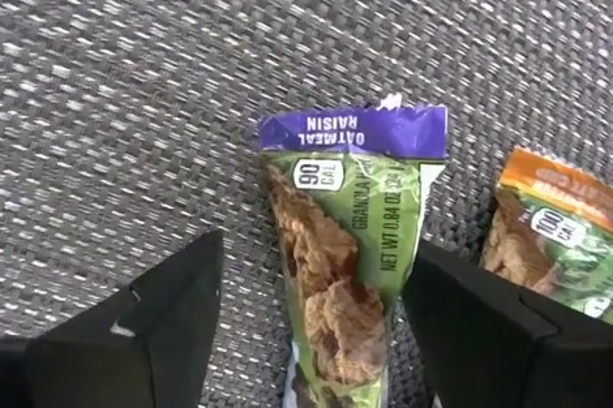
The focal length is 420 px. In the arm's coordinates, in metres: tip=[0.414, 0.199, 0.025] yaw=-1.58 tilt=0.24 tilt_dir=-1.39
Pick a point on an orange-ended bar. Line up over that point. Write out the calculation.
Orange-ended bar: pixel (562, 239)
Where the gripper would land: (311, 251)
Offset right in the image ≈ 0.059 m
Offset up in the image ≈ 0.005 m
Image right, in the arm's axes = (cos(yaw), sin(yaw)) = (cos(-1.58), sin(-1.58)) = (-0.009, -1.000)
Image up, in the arm's axes = (-sin(yaw), cos(yaw)) = (1.000, -0.009)
Move = offset right × image right + offset up × image up = 0.059 × (-0.009, -1.000) + 0.005 × (1.000, -0.009) = (0.004, -0.059) m
Target = tip + move = (0.414, 0.199) + (0.004, -0.059) = (0.418, 0.140) m
Length of the move = √(0.004² + (-0.059)²) = 0.059 m
Lined up already (within 0.02 m)? 0.059 ≥ 0.02, so no
